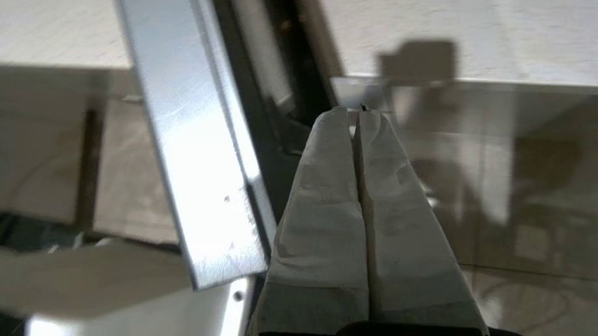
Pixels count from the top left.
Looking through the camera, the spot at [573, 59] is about 35cm away.
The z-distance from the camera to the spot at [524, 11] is 35cm.
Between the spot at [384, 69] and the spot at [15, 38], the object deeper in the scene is the spot at [15, 38].
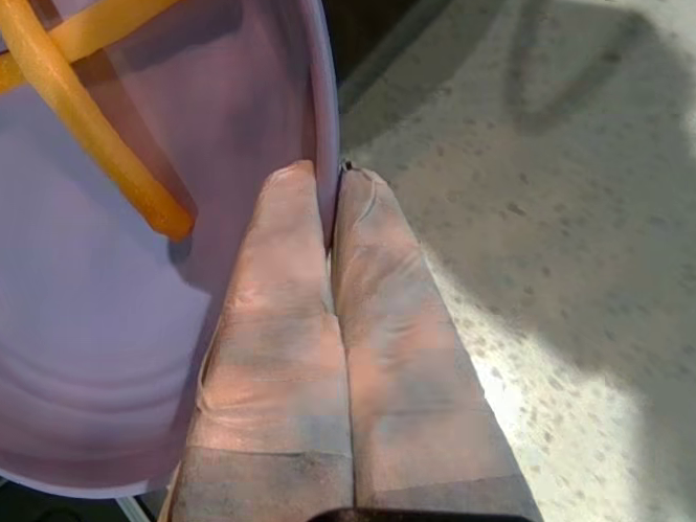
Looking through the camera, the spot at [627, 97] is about 19cm away.
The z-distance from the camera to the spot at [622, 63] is 19cm.
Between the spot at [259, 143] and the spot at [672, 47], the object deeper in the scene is the spot at [672, 47].
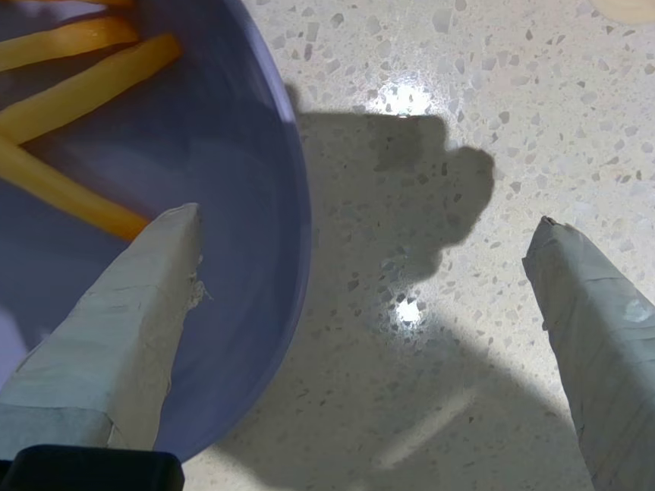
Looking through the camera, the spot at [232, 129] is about 14cm away.
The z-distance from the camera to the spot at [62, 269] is 15cm.
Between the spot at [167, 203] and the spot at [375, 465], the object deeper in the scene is the spot at [375, 465].
